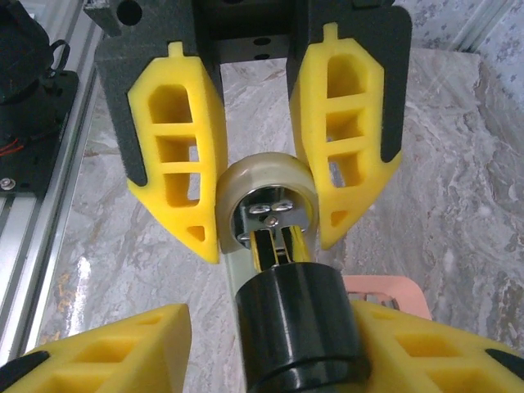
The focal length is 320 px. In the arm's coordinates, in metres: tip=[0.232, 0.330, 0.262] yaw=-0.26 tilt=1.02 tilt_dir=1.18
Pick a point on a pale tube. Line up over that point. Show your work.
Pale tube: at (264, 164)
Going straight down, the gripper lands at: (266, 317)
Gap right in the image: about -0.003 m
Gap up in the image: about 0.043 m
Image right, in the arm's axes = (cos(yaw), sin(yaw)) = (cos(-0.26), sin(-0.26)) = (0.966, -0.257)
Image up, in the arm's axes = (-sin(yaw), cos(yaw)) = (0.257, 0.966)
Move = gap right * image right + gap up * image up = -0.003 * (0.966, -0.257) + 0.043 * (0.257, 0.966) = (0.008, 0.042) m
Goal = tip + move = (0.232, 0.330) + (0.008, 0.042) = (0.240, 0.372) m
Distance to move = sqrt(0.008^2 + 0.042^2) = 0.043 m
Lined up to begin with (within 0.02 m)? 0.043 >= 0.02, so no
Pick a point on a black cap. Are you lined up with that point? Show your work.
Black cap: at (300, 327)
Going straight down, the gripper lands at: (266, 317)
Gap right in the image: about 0.001 m
Gap up in the image: about -0.008 m
Image right, in the arm's axes = (cos(yaw), sin(yaw)) = (cos(-0.26), sin(-0.26)) = (0.966, -0.257)
Image up, in the arm's axes = (-sin(yaw), cos(yaw)) = (0.257, 0.966)
Move = gap right * image right + gap up * image up = 0.001 * (0.966, -0.257) + (-0.008) * (0.257, 0.966) = (-0.001, -0.008) m
Goal = tip + move = (0.232, 0.330) + (-0.001, -0.008) = (0.231, 0.322) m
Distance to move = sqrt((-0.001)^2 + (-0.008)^2) = 0.008 m
Lined up (within 0.02 m)? 0.008 < 0.02, so yes
